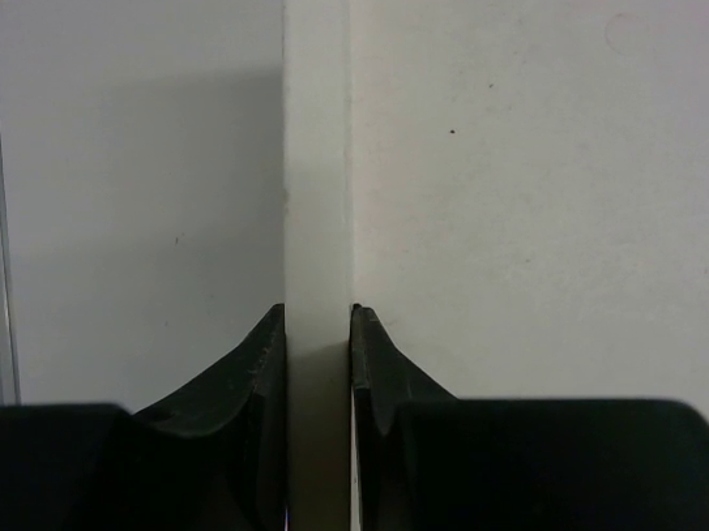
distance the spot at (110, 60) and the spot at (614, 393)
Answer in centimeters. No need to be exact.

42 cm or so.

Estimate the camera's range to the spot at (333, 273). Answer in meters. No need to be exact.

About 0.12 m.

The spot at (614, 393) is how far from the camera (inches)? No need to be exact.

6 in or so.

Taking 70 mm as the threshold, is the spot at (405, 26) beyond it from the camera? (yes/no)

yes

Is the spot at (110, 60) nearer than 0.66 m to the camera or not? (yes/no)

yes

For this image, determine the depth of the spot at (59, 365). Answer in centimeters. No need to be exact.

The spot at (59, 365) sits about 40 cm away.

